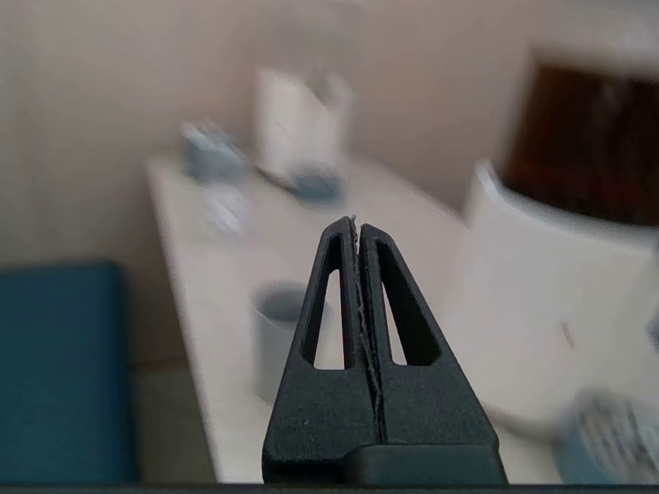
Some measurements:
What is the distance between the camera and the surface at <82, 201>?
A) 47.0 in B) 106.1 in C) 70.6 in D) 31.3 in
A)
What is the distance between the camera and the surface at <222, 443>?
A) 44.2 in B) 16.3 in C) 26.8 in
B)
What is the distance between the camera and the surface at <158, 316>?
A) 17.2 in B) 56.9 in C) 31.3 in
B)
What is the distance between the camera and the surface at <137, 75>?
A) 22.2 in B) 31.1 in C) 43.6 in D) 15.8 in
C)
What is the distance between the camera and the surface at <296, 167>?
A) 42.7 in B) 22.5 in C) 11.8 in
A)
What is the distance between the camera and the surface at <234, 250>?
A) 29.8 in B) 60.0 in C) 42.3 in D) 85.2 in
A)
